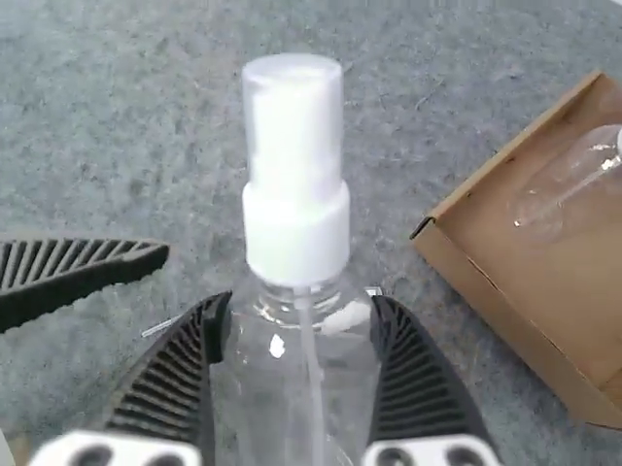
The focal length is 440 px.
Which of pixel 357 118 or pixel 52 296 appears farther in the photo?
pixel 357 118

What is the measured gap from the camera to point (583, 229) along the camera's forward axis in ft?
0.98

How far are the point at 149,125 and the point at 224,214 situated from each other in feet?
0.29

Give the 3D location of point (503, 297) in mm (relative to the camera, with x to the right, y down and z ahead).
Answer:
(103, 36, 246)

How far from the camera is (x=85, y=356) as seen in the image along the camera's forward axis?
27.0 cm

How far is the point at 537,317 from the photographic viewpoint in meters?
0.28

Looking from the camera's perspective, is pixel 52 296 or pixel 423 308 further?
pixel 423 308

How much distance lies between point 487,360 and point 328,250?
206mm

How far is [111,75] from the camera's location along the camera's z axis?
32.7 centimetres

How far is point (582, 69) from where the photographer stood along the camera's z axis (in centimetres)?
33.8

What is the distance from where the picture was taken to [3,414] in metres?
0.26

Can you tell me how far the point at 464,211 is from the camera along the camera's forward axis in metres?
0.30

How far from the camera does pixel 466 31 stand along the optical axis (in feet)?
1.13

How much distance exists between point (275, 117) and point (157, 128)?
0.25m

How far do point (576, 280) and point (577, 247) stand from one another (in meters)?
0.02

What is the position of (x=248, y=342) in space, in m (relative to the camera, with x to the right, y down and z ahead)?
(-0.019, 0.029, 0.117)

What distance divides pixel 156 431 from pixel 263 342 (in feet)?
0.13

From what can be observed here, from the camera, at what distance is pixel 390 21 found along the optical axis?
0.34 metres

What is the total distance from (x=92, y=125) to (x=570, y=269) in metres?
0.34

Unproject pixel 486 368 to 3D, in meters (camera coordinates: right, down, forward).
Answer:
(0.102, 0.082, 0.269)

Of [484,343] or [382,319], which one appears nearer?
[382,319]
